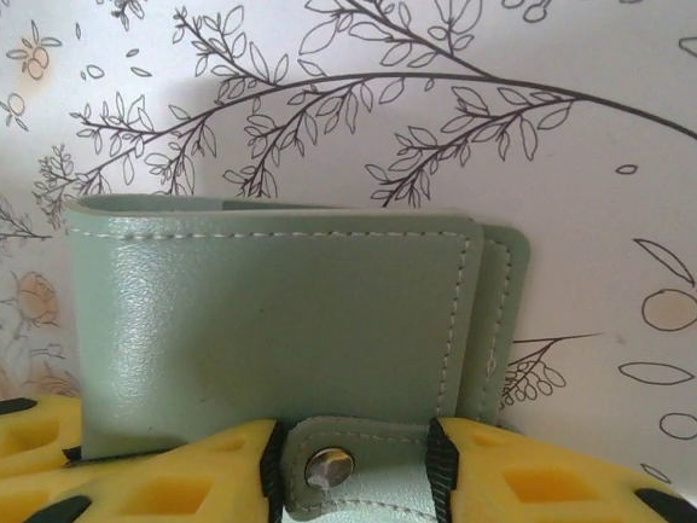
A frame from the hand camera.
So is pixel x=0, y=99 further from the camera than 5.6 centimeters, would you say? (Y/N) Y
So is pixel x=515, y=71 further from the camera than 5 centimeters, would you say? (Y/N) Y
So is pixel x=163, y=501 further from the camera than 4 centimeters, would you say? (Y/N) Y
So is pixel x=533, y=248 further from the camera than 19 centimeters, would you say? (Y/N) N
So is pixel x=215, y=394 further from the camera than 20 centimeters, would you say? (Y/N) N
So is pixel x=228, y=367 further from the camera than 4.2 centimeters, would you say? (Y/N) Y
